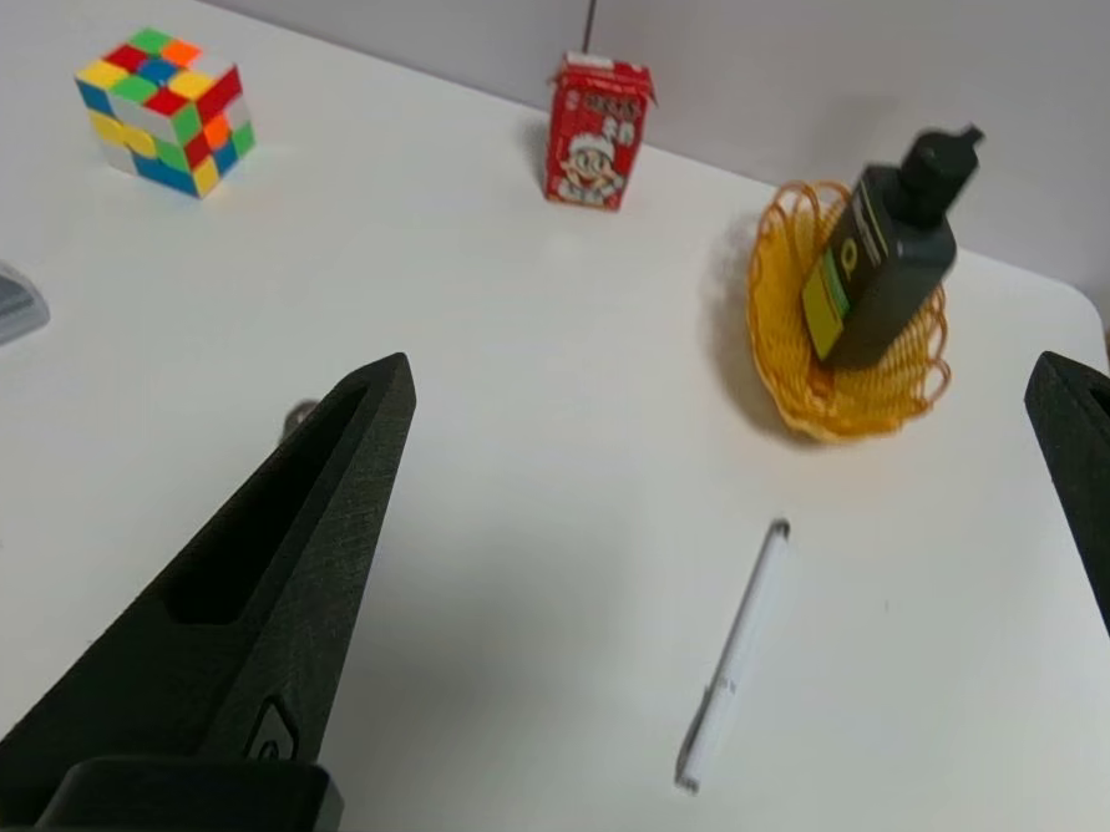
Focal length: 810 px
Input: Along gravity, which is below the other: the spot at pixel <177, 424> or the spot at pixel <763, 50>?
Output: the spot at pixel <177, 424>
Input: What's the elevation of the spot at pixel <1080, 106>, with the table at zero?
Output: 12 centimeters
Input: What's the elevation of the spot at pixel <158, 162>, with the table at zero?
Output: 2 centimeters
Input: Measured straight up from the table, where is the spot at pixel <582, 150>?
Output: 4 centimeters
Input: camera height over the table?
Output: 35 centimeters
